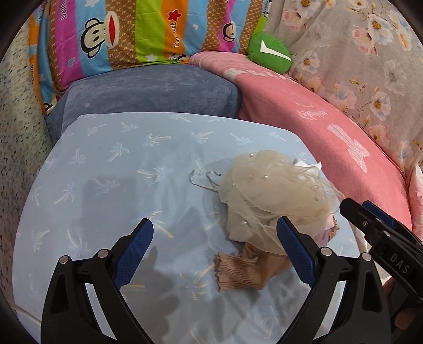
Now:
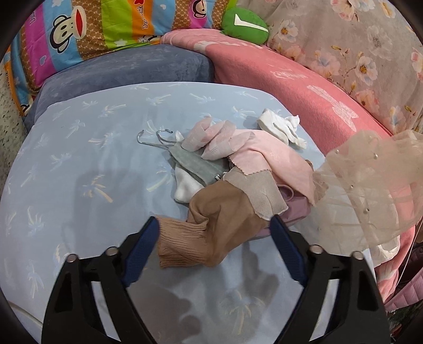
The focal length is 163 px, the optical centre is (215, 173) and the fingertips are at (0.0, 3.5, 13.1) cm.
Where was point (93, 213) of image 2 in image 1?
[153, 247]
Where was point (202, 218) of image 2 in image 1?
[254, 254]
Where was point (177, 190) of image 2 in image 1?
[233, 231]
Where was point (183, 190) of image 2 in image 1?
[238, 231]
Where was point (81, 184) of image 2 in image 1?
[135, 216]
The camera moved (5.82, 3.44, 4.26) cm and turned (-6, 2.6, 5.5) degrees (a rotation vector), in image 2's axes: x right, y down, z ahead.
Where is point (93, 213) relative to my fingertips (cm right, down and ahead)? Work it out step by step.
Match in image 1: (153, 247)
Lens distortion: too large to triangulate
Depth by eye ≈ 13.7 cm
Right of the camera ≈ -13.3 cm
Down from the camera ≈ 4.4 cm
From the fingertips = (right, down, depth) - fingertips = (-13.3, 4.4, 13.7) - (0.0, 3.5, 13.1) = (-13.3, 0.9, 0.6) cm
Between the fingers? no
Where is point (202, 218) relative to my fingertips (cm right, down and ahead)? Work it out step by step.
Match in image 1: (254, 254)
Lens distortion: too large to triangulate
Depth by eye ≈ 13.8 cm
Right of the camera = (x - centre x) * depth / focal length = (202 - 215) * 13.8 / 163 = -1.1 cm
Down from the camera = (y - centre y) * depth / focal length = (218 - 173) * 13.8 / 163 = 3.8 cm
From the fingertips = (right, down, depth) - fingertips = (-1.1, 3.8, 13.8) - (0.0, 3.5, 13.1) = (-1.1, 0.3, 0.7) cm
Between the fingers? maybe
